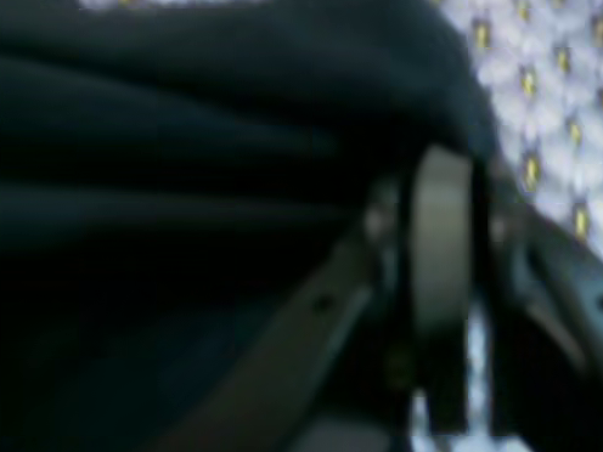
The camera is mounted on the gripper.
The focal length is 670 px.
Which of these two is further from the camera: the spot at pixel x=598, y=225, the spot at pixel x=286, y=346? the spot at pixel x=598, y=225
What is the true 3D distance from the spot at pixel x=247, y=385 to the spot at pixel x=311, y=311? 0.016 m
Is the spot at pixel x=311, y=311 less than 0.04 m out from the lens? Write 1 for yes and 0 for no. 0
what's the real distance the spot at pixel x=598, y=225 to the spot at pixel x=520, y=69 0.076 m
Estimate the distance that separates the spot at pixel x=286, y=346 and the spot at pixel x=589, y=338. 0.035 m
From where this photo was taken, how far away is the spot at pixel x=247, y=385? 0.074 m
For my depth test, please say which of the spot at pixel x=308, y=390 and the spot at pixel x=520, y=69 is the farther object. the spot at pixel x=520, y=69
